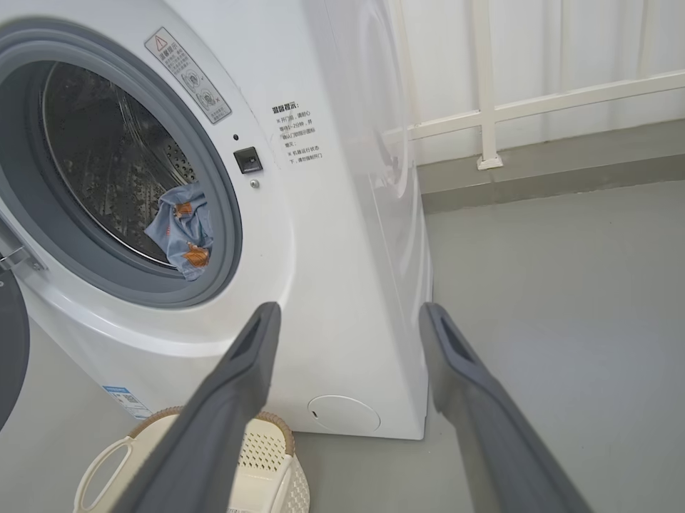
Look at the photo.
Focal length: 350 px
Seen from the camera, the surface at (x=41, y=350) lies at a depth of 100 cm.
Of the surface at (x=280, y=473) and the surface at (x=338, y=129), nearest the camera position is the surface at (x=338, y=129).
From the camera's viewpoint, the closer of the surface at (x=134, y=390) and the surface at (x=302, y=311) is the surface at (x=302, y=311).
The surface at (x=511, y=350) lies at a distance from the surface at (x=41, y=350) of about 125 cm.
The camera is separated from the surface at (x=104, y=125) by 59 cm.
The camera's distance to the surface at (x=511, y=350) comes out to 58 cm.
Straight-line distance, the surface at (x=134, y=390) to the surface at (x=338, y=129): 58 cm.
